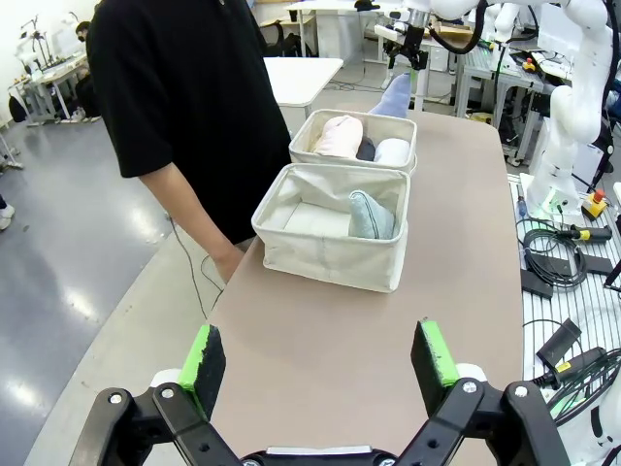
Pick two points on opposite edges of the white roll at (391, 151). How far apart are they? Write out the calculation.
True size ~ 8.6 cm
Opposite edges: (376, 149), (409, 155)
Size in pixels = sqrt((409 - 376)**2 + (155 - 149)**2) = 34 px
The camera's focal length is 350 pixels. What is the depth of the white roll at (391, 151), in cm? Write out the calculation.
Distance from the camera = focal length * true size / size in pixels = 350 * 8.6 / 34 = 88.5 cm
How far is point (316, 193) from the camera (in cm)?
80.4
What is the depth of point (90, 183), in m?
2.624
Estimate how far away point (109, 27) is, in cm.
47.3
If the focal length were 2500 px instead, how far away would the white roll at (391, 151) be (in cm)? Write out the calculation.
Distance from the camera = focal length * true size / size in pixels = 2500 * 8.6 / 34 = 632.4 cm
